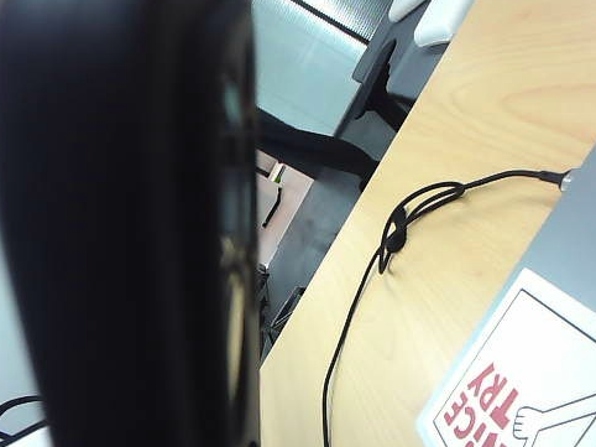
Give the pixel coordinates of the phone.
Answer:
(135, 239)

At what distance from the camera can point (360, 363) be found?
43.1cm

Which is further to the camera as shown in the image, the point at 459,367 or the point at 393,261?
the point at 393,261

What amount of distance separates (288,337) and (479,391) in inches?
16.22

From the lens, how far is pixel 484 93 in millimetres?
466

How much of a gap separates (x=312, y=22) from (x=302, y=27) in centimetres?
9.0

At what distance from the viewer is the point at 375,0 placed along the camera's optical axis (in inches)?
180.22

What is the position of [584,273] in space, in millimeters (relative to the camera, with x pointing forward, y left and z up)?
(227, -112, -20)

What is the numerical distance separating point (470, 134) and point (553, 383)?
0.273m

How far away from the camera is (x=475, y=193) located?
0.395 m

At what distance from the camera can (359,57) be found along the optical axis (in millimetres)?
4840

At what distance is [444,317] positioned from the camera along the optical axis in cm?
35.1

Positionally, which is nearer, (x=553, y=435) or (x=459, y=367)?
(x=553, y=435)

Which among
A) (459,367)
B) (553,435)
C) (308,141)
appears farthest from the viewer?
(308,141)

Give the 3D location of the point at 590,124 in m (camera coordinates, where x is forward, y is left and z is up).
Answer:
(0.311, -0.155, 0.052)

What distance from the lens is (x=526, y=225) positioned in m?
0.319

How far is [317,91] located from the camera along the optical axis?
5.000 metres

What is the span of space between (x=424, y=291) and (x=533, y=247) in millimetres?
134
